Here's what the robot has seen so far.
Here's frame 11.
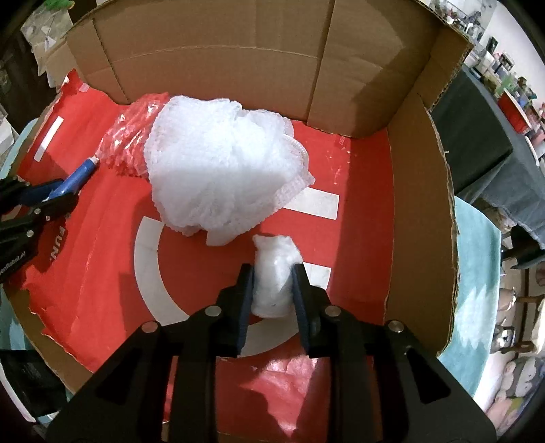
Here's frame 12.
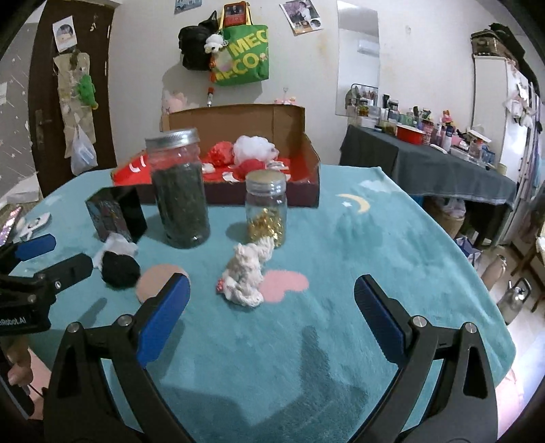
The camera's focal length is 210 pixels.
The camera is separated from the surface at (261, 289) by 18.0 cm.
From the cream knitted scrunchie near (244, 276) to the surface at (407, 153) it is 80.2 cm.
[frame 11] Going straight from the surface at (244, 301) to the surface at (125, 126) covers 12.9 cm.
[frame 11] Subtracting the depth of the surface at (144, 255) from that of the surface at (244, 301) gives -4.0 cm.
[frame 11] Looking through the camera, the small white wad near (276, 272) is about 10.8 cm away.
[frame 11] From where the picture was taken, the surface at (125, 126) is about 10.5 cm away.
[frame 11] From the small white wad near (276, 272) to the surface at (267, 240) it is 1.9 cm.
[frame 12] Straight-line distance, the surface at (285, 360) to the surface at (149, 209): 29.4 cm.
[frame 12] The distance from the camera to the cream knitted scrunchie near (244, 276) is 15.7 cm.
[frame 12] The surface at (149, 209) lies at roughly 29.9 cm from the camera.
